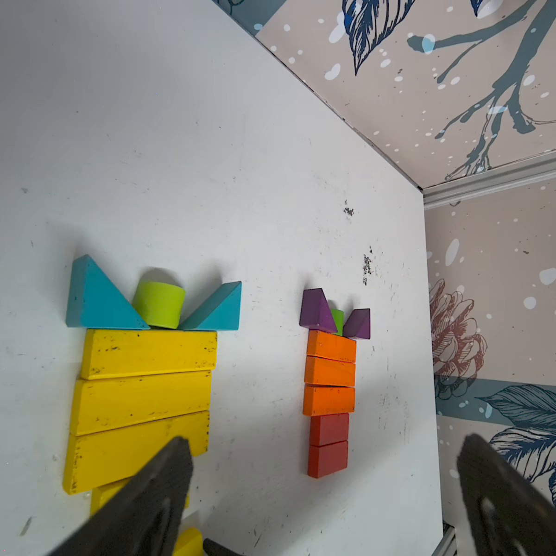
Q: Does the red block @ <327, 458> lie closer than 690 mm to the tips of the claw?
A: Yes.
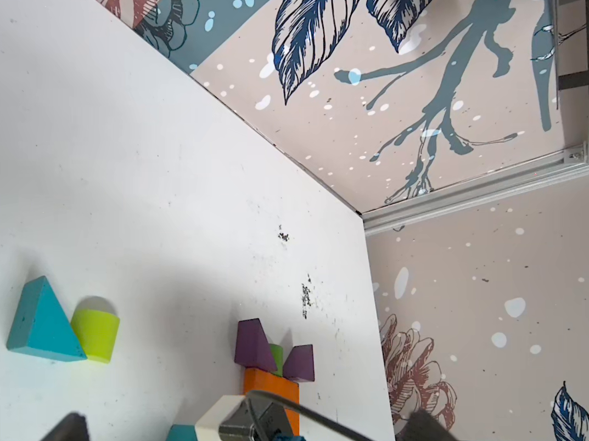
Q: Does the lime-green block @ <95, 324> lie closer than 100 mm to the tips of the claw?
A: No.
